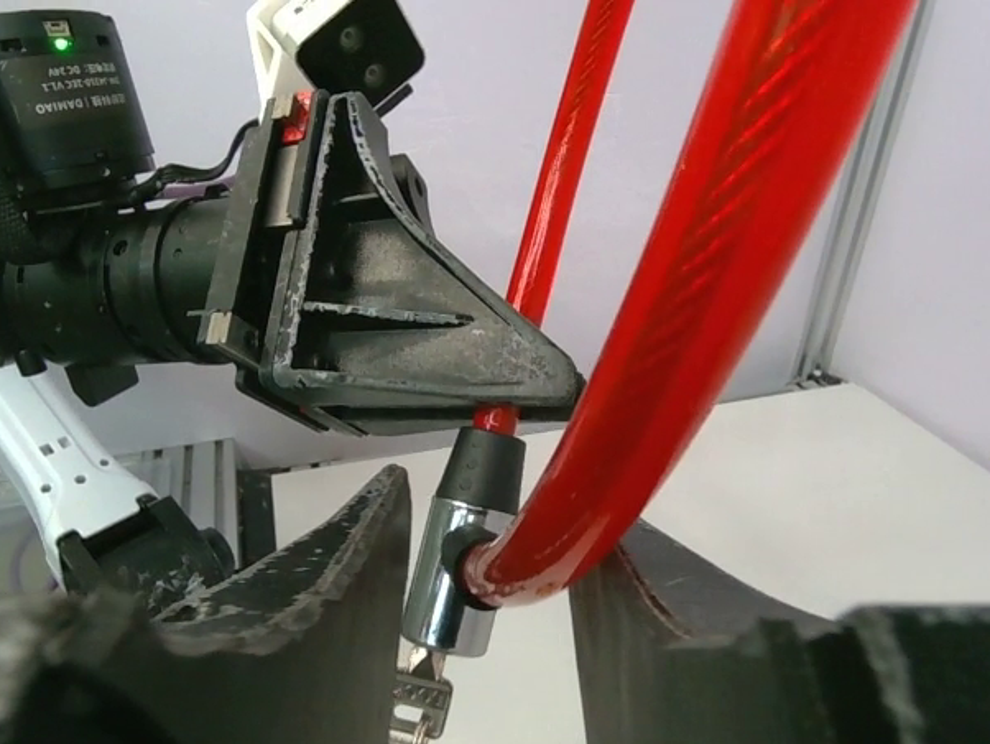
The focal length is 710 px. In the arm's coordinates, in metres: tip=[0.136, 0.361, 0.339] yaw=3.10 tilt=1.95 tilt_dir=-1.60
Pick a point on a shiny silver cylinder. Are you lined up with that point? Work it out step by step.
Shiny silver cylinder: pixel (444, 626)
Where the gripper would land, going straight down: (483, 660)
Gap right in the picture ≈ -0.010 m
Gap up in the picture ≈ 0.005 m
Picture right, in the arm's axes = (cos(yaw), sin(yaw)) = (cos(3.10), sin(3.10)) = (-0.999, 0.042)
Picture up, in the arm's axes = (-sin(yaw), cos(yaw)) = (-0.042, -0.999)
Move = gap right × picture right + gap up × picture up = -0.010 × (-0.999, 0.042) + 0.005 × (-0.042, -0.999) = (0.010, -0.005) m
Target = tip + move = (0.136, 0.361) + (0.010, -0.005) = (0.146, 0.356) m
Length of the move = √(0.010² + (-0.005)²) = 0.011 m
Lined up (within 0.02 m)? 0.011 < 0.02, so yes
